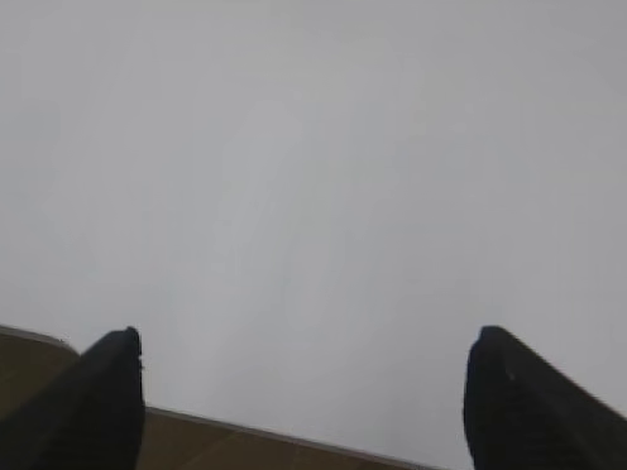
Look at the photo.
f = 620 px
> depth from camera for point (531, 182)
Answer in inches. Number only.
15.2
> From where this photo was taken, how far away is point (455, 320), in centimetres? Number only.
34.0
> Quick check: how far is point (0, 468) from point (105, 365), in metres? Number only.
0.027
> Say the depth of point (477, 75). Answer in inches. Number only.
16.9
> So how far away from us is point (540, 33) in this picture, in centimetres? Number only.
44.9
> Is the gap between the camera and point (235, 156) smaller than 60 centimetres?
Yep
